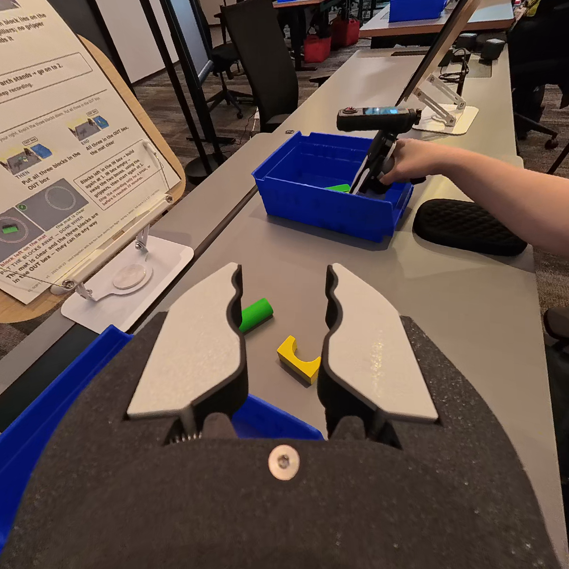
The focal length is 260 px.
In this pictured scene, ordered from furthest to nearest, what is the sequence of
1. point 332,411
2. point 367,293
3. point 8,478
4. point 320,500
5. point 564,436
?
point 564,436 → point 8,478 → point 367,293 → point 332,411 → point 320,500

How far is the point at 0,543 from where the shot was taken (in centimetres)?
24.6

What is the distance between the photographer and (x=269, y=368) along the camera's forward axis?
0.37 meters

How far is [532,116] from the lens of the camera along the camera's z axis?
184.9 centimetres

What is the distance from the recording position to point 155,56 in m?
4.41

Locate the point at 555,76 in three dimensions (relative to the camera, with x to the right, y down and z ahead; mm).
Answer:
(1515, -1158, 1406)

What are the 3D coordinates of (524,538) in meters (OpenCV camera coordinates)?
(0.041, 0.043, 0.044)

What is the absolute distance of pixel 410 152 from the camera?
17.00 inches

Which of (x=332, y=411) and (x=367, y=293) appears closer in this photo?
(x=332, y=411)

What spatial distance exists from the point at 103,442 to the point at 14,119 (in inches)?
16.51

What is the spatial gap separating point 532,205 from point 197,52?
3.323 ft

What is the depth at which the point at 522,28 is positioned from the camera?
51.84 inches

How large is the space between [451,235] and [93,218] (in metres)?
0.58

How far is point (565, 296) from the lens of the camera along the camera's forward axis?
114.8cm

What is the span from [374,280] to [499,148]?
63.6cm

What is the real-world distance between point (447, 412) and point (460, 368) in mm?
354

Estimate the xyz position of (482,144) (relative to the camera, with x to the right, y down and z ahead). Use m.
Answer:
(0.579, -0.408, 0.738)

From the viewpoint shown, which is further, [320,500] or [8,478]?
[8,478]

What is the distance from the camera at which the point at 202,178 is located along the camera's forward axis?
6.726ft

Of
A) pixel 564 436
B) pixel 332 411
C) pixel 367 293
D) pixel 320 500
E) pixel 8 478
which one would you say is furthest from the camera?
pixel 564 436

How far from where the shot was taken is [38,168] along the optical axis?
12.24 inches

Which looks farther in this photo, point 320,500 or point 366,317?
point 366,317

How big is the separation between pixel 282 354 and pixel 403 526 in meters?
0.32
